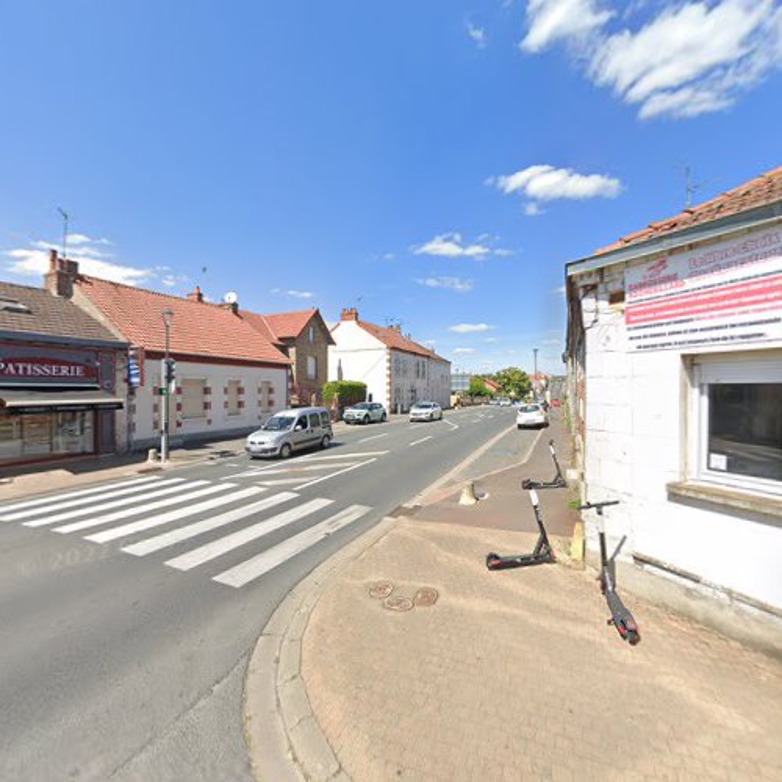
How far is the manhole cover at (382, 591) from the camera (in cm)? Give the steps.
Opposite edges: (368, 590), (393, 590)
Real span ≈ 30.6 cm
Span in pixels = 393 - 368 = 25 px
Focal length ≈ 440 px
Depth = focal length · real span / span in pixels = 440 · 30.6 / 25 = 538.6 cm
